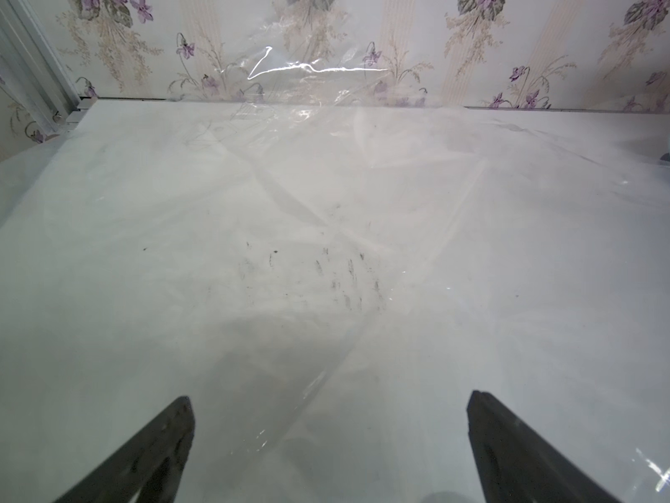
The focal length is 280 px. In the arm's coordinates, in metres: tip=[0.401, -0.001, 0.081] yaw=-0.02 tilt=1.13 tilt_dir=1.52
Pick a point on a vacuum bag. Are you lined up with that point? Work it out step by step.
Vacuum bag: pixel (330, 196)
Going straight down, the gripper lands at: (328, 437)
Error right in the picture ~ 0.000 m
Error up in the picture ~ 0.182 m
Picture right, in the arm's axes = (cos(yaw), sin(yaw)) = (cos(-0.02), sin(-0.02)) = (1.000, -0.020)
Picture up, in the arm's axes = (-sin(yaw), cos(yaw)) = (0.020, 1.000)
Move = error right * picture right + error up * picture up = 0.000 * (1.000, -0.020) + 0.182 * (0.020, 1.000) = (0.004, 0.182) m
Target = tip + move = (0.401, -0.001) + (0.004, 0.182) = (0.405, 0.181) m
Length of the move = sqrt(0.004**2 + 0.182**2) = 0.182 m
Lined up (within 0.02 m)? 0.182 >= 0.02, so no
